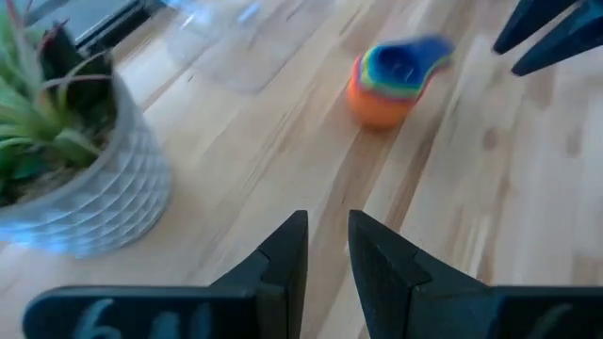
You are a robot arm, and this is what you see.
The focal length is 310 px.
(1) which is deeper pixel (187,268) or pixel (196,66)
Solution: It's pixel (196,66).
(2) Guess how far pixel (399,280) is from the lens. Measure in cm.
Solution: About 6.3cm from the camera.
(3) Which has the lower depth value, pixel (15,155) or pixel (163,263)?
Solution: Pixel (15,155) is the nearer one.
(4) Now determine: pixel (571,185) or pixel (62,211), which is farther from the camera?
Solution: Farther: pixel (571,185)
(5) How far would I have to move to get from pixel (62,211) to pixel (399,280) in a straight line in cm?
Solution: roughly 20.5cm
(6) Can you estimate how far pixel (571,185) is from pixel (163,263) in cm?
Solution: The distance is about 47.6cm.
